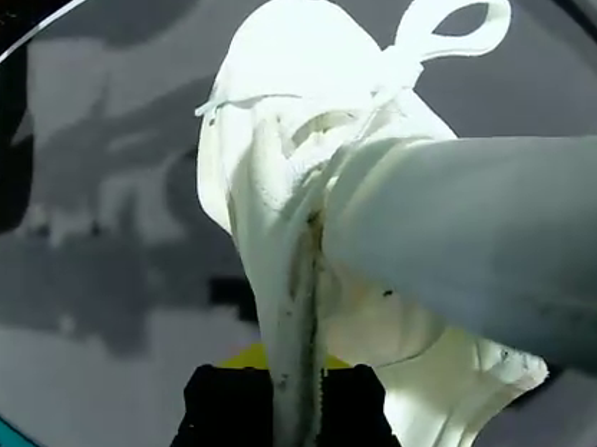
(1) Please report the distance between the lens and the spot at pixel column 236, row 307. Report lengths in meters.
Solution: 0.193 meters
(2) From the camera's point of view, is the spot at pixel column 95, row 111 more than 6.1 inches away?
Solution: yes
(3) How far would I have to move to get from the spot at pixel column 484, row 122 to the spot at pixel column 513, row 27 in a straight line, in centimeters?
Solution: 12.7 centimeters
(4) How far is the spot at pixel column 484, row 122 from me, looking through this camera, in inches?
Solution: 7.2 inches
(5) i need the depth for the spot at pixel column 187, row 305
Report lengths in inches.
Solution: 7.8 inches
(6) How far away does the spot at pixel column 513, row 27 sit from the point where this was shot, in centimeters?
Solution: 18.5 centimeters
